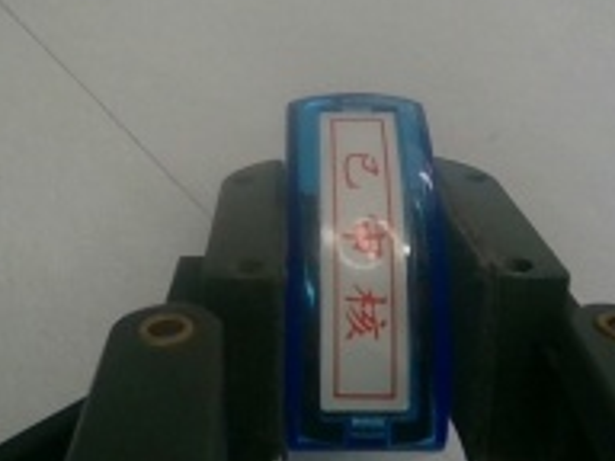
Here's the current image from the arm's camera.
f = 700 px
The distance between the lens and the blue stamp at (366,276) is 83 millimeters.
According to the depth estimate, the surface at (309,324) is 83 millimeters from the camera.
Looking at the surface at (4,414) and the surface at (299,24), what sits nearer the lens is the surface at (4,414).
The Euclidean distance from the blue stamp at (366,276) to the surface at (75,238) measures 85 millimeters.
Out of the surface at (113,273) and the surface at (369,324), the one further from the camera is the surface at (113,273).
